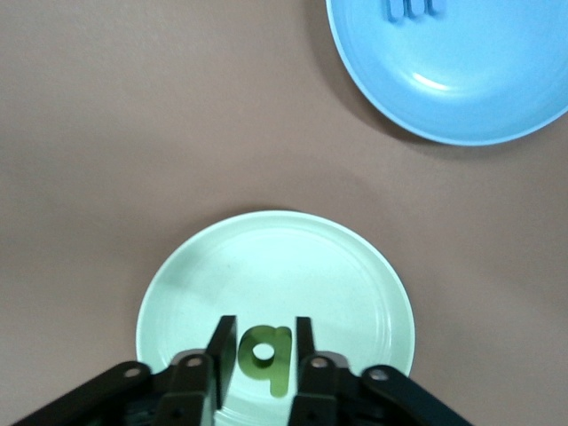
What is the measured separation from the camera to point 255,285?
25.2 centimetres

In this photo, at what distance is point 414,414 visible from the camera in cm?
9.2

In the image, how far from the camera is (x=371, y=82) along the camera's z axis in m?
0.222

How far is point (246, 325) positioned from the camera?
0.844 ft

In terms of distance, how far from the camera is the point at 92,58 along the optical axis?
0.766 ft

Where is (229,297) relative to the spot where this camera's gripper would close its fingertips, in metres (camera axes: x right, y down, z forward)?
(-0.032, -0.003, 0.089)

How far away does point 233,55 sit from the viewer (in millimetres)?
236

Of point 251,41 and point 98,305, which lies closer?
point 251,41

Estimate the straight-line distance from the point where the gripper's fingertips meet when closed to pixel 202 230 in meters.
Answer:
0.095

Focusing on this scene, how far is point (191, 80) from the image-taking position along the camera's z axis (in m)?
0.237

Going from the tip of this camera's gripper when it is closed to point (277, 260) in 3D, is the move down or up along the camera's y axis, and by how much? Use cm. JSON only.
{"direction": "up", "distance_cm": 3.1}

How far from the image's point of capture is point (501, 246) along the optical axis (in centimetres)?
26.0

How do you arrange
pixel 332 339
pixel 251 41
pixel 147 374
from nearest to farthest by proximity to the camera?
pixel 147 374, pixel 251 41, pixel 332 339

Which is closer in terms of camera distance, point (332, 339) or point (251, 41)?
point (251, 41)

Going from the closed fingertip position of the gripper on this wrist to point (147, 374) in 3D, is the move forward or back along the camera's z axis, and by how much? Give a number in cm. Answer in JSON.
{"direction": "back", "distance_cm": 5.4}

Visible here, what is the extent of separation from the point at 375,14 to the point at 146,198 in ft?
0.661

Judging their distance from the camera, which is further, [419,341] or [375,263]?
[419,341]

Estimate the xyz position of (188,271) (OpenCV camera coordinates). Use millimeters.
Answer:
(-69, 38, 241)

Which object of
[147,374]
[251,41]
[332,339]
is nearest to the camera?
[147,374]

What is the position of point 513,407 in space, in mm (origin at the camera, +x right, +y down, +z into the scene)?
(187, 158, 281)

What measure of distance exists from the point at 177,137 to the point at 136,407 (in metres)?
0.183

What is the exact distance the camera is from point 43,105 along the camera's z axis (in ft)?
0.779

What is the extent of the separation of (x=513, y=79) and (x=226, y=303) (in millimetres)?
251

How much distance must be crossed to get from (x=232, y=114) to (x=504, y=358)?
0.938ft

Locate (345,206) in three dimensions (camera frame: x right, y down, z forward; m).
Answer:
(0.043, -0.008, 0.253)

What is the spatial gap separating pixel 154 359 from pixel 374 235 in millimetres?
183

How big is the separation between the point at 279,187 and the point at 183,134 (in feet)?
0.254
